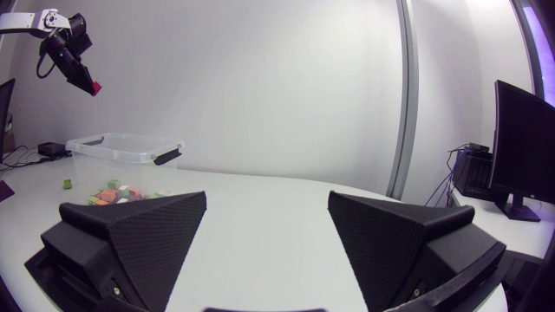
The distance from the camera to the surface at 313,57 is 756 mm.
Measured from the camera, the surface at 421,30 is 756 mm away.
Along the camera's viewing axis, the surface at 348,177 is 864 mm out.
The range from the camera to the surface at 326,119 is 807 mm.
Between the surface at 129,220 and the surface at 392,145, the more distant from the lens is the surface at 392,145.
